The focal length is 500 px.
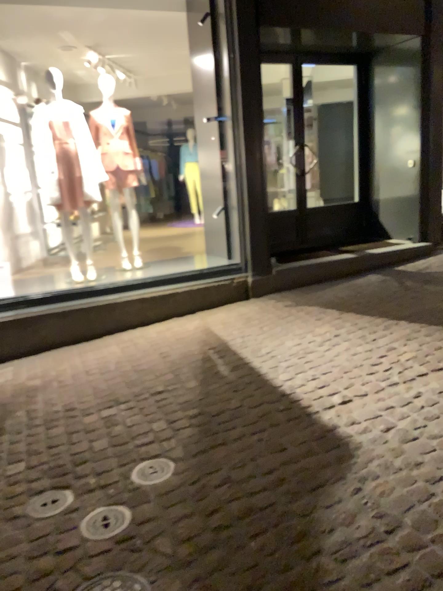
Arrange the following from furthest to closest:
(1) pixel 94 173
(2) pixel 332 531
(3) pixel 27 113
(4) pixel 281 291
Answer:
(4) pixel 281 291 → (1) pixel 94 173 → (3) pixel 27 113 → (2) pixel 332 531

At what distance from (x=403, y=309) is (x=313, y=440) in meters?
1.96

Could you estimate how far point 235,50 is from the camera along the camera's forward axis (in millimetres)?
4516

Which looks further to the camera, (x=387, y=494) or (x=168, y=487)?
(x=168, y=487)

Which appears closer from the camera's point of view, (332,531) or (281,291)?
(332,531)

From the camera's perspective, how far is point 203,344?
3.86 metres

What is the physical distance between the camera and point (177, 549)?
183 centimetres

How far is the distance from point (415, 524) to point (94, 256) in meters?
3.75

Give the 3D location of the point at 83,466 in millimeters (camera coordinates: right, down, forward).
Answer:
(-677, 873, 2443)

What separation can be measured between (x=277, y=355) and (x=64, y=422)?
57.3 inches

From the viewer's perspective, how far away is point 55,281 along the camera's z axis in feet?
14.5

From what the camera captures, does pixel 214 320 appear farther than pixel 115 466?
Yes

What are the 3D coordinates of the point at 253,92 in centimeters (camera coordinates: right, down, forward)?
(31, -184, 465)

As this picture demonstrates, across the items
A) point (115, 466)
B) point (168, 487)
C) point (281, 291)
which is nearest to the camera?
point (168, 487)

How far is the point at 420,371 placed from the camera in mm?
2924

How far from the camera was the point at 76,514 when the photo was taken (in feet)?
6.86

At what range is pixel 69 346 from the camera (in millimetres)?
4203

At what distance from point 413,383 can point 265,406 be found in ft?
2.76

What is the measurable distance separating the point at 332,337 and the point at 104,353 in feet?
5.84

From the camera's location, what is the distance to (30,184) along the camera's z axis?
4.27m

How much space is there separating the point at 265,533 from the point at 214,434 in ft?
2.59

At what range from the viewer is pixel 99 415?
293 cm

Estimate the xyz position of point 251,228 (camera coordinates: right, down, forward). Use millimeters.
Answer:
(299, -584, 4793)
